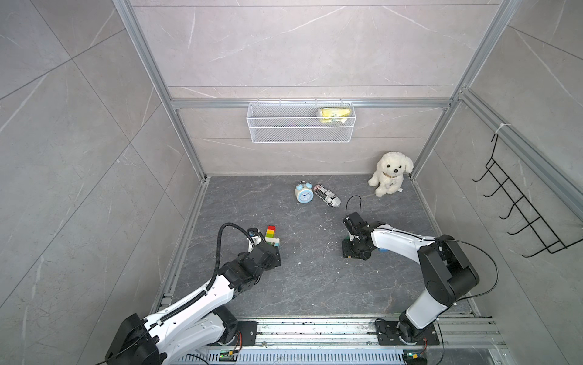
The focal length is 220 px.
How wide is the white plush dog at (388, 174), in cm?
16.9
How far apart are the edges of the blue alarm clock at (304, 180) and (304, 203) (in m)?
0.117
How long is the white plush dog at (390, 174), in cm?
23.7
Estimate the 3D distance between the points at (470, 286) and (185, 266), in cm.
94.3
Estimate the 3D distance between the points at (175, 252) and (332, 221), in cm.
73.1
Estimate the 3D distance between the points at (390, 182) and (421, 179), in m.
0.303
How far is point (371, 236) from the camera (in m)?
0.665
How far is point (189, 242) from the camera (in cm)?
97.8
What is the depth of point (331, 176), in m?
1.231
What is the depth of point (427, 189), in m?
1.182
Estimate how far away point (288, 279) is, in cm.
87.2
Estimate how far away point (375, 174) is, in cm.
114.8
